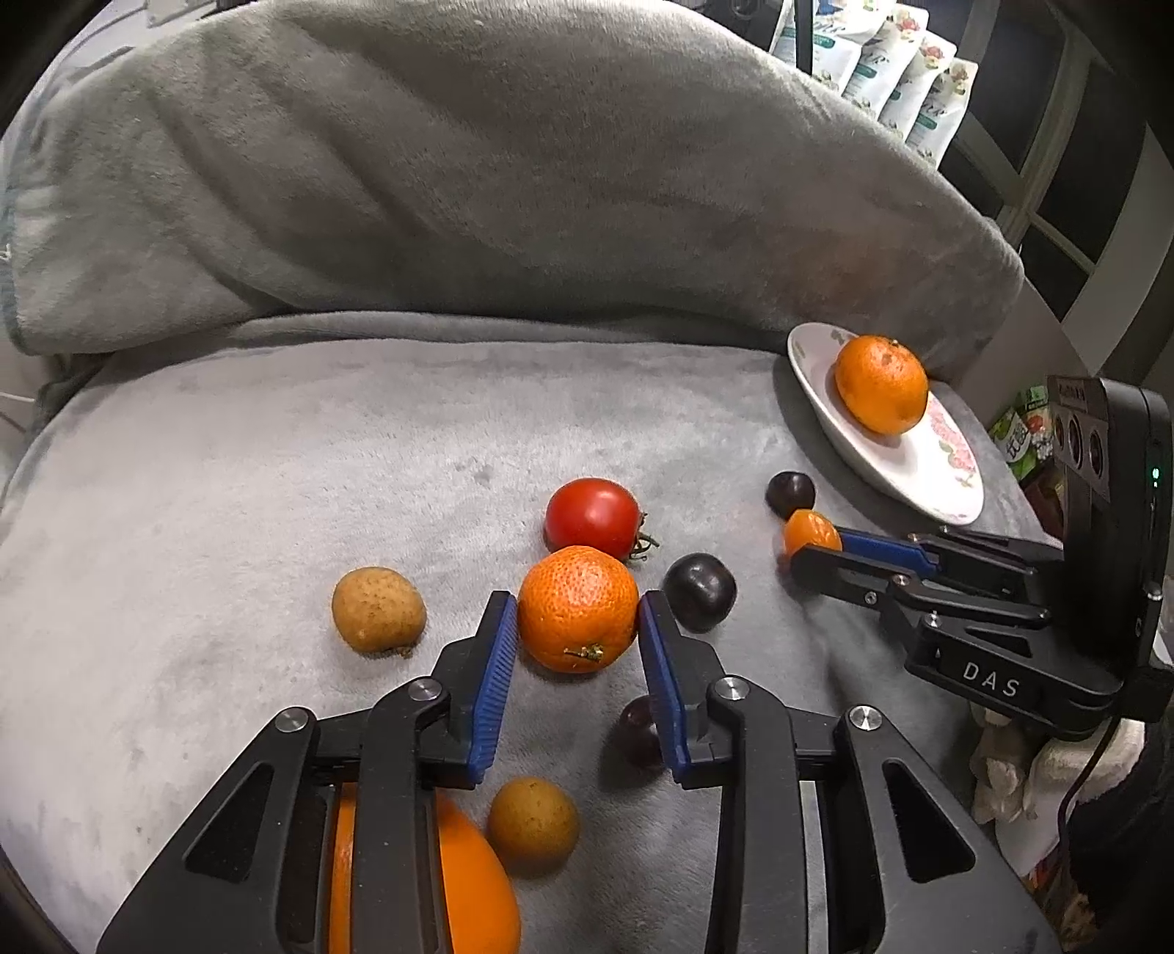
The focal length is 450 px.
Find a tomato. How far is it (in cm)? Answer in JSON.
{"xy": [593, 516], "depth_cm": 15.2}
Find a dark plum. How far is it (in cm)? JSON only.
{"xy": [701, 591], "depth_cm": 15.0}
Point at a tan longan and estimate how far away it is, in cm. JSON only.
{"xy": [378, 611], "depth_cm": 11.9}
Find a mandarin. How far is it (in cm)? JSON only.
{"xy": [577, 610], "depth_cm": 11.7}
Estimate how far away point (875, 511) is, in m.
0.223
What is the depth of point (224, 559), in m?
0.129
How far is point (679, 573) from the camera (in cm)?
15.5
